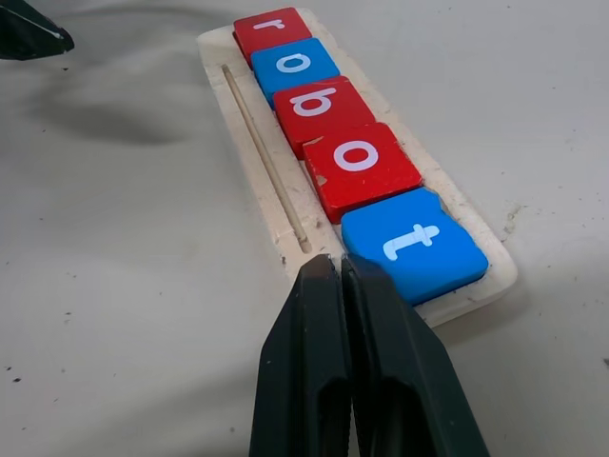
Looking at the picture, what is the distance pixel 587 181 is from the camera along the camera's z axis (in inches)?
4.79

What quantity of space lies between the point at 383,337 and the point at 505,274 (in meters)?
0.056

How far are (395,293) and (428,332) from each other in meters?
0.010

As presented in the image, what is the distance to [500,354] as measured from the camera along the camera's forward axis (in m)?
0.094

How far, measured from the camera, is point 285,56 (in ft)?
0.536

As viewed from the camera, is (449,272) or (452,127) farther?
(452,127)

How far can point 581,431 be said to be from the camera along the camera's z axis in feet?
0.274

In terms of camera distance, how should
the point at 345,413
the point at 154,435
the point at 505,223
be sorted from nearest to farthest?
1. the point at 345,413
2. the point at 154,435
3. the point at 505,223

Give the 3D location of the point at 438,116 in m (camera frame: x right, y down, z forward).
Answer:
(0.054, -0.044, 0.145)

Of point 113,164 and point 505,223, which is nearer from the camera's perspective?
point 505,223

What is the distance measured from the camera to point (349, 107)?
0.458 ft

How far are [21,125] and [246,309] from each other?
0.476 ft

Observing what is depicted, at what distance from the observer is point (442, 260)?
0.327 ft

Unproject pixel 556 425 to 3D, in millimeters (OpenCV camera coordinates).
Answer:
(59, 45, 85)

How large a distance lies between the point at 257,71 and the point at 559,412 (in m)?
0.154

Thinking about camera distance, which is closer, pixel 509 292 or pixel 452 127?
pixel 509 292

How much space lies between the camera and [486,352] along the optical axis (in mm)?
94

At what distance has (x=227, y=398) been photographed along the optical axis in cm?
9.5

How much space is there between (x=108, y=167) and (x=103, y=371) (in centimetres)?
8.1

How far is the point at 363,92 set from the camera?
0.150 m

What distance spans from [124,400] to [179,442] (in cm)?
1.9

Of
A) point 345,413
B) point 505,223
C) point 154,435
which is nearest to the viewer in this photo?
point 345,413

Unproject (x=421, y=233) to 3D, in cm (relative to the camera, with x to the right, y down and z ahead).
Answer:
(3.4, 0.1, 10.4)
